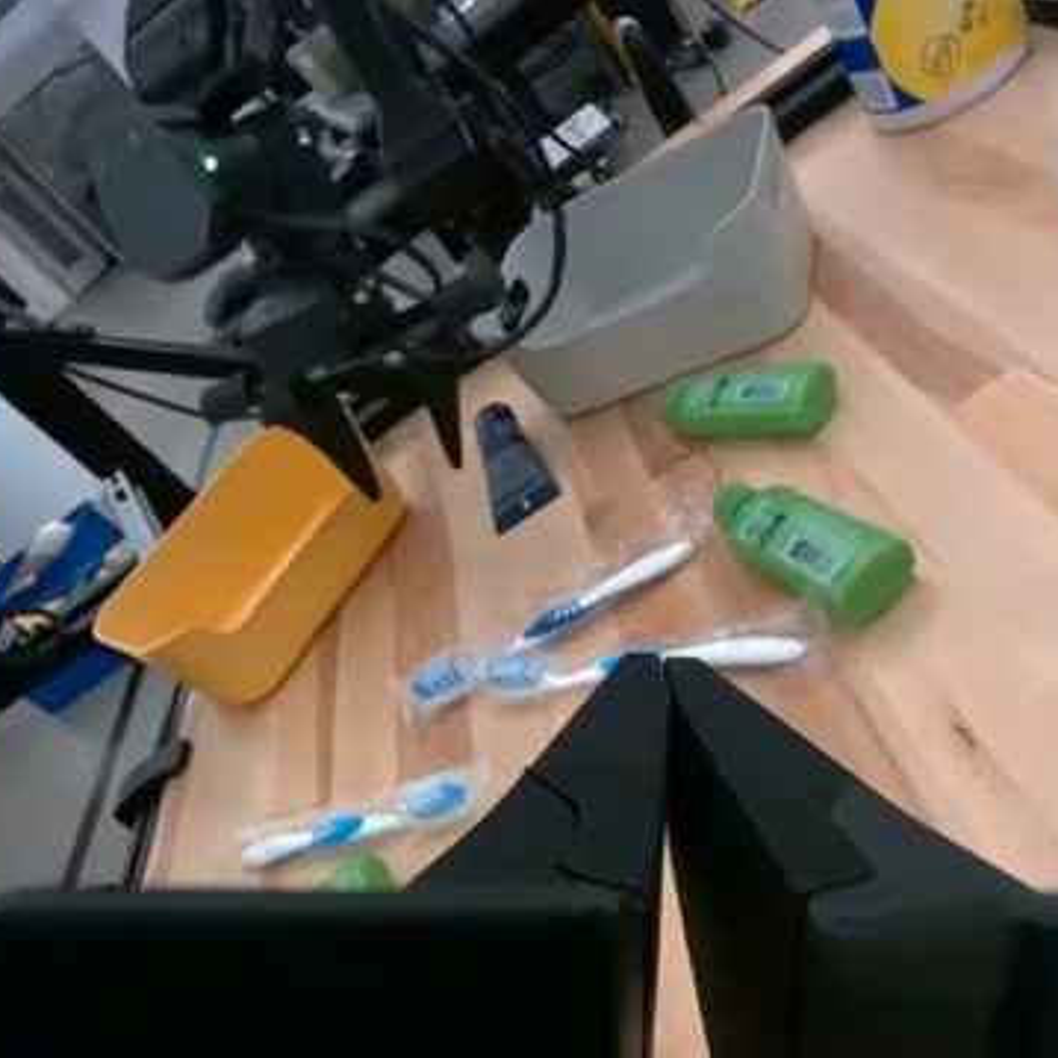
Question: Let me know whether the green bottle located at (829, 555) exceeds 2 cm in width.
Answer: Yes

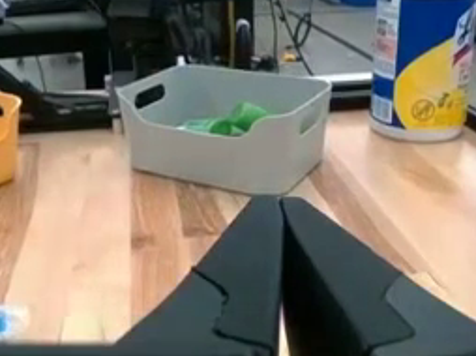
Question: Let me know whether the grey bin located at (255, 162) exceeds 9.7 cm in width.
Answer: Yes

